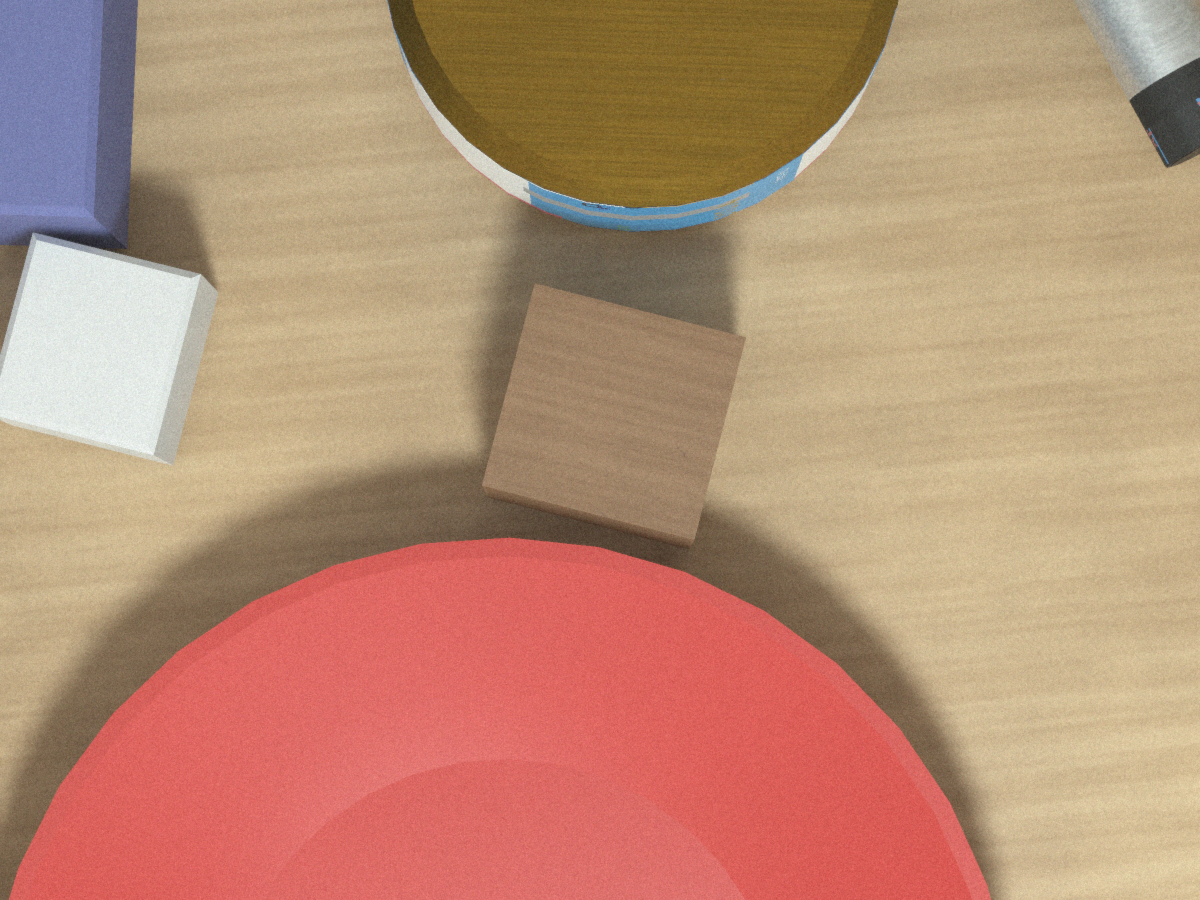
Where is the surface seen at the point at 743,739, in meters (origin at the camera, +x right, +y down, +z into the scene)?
(0.024, 0.048, 0.509)

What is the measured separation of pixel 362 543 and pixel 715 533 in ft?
0.20

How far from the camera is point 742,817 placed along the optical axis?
1.686 ft

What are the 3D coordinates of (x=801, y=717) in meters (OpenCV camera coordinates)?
(0.033, 0.044, 0.504)

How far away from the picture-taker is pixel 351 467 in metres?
0.53

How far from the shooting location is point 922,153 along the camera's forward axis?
0.53 m

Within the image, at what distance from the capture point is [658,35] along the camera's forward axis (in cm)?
49.7

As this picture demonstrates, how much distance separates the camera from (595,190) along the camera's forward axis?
0.50m

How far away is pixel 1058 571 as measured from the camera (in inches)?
20.67

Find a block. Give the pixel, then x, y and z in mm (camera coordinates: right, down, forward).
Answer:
(104, 348), at (-81, -17, 502)

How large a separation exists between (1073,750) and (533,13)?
0.15m

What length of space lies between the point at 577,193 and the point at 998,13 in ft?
0.29

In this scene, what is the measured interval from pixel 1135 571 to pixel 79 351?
18.1cm

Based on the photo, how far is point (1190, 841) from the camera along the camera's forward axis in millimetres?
521

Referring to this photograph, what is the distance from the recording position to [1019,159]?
20.89 inches
